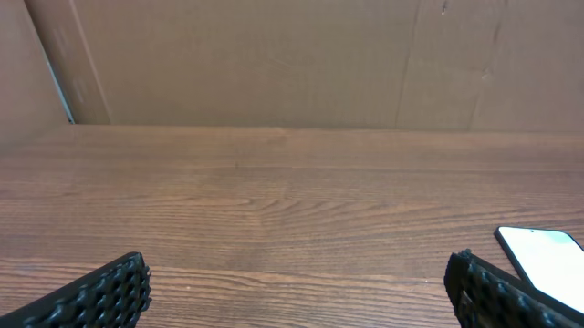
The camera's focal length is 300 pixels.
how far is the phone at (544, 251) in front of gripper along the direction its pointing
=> The phone at (544, 251) is 16.6cm ahead.
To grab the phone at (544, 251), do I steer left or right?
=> It's right for the phone at (544, 251).
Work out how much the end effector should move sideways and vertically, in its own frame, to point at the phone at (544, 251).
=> Shift 26.4cm to the right and 14.6cm down.
